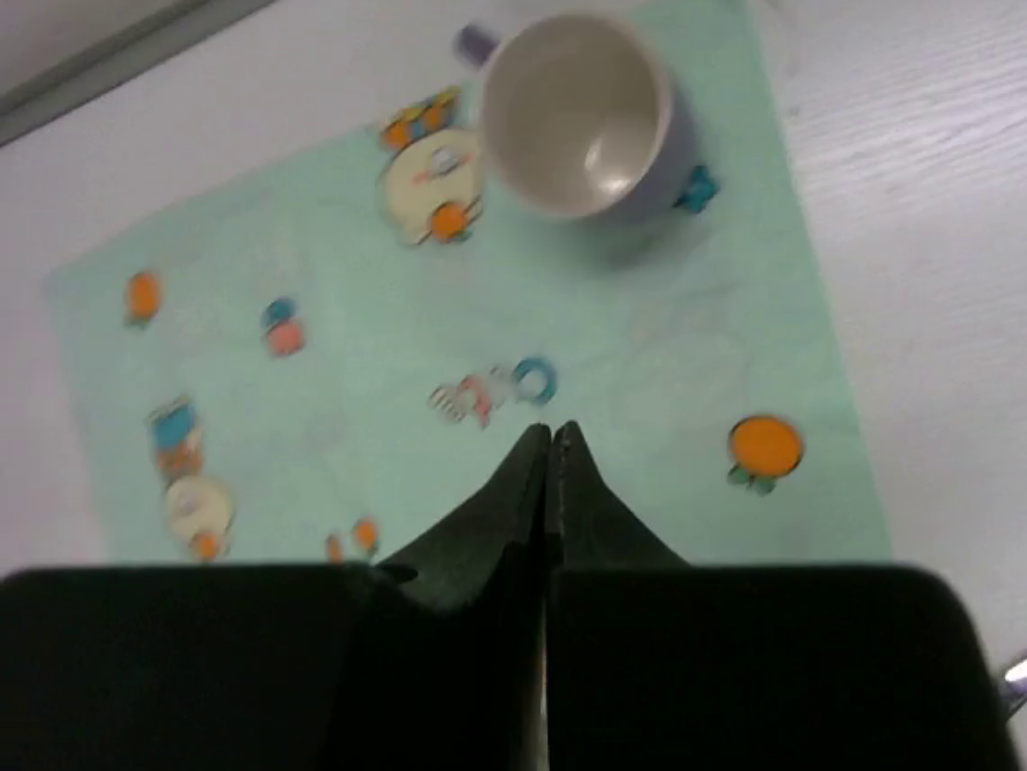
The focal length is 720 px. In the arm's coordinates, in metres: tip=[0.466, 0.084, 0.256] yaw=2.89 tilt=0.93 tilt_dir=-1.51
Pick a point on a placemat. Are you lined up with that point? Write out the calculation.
Placemat: at (314, 348)
Going straight down, the gripper lands at: (744, 378)
Gap right in the image ≈ -0.271 m
Gap up in the image ≈ 0.017 m
Image right, in the arm's axes = (cos(yaw), sin(yaw)) = (cos(2.89), sin(2.89)) = (-0.969, 0.249)
Image up, in the arm's axes = (-sin(yaw), cos(yaw)) = (-0.249, -0.969)
Move = gap right × image right + gap up × image up = -0.271 × (-0.969, 0.249) + 0.017 × (-0.249, -0.969) = (0.258, -0.084) m
New position = tip + move = (0.466, 0.084) + (0.258, -0.084) = (0.724, 0.000) m
Length of the move = √(0.258² + (-0.084)²) = 0.271 m
Lined up (within 0.02 m)? 0.271 ≥ 0.02, so no
